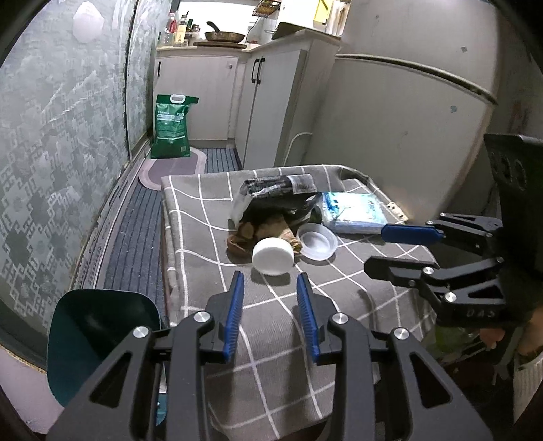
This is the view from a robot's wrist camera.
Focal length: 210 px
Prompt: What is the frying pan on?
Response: The counter

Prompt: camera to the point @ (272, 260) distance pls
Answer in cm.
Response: 15.0cm

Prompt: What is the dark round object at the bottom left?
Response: It looks like a dark, open round container on the floor.

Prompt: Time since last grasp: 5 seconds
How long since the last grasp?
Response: 5 seconds

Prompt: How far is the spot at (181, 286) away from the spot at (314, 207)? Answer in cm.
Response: 14.2cm

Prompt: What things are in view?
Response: Table, green bag, frying pan, cabinets, gripper, small items

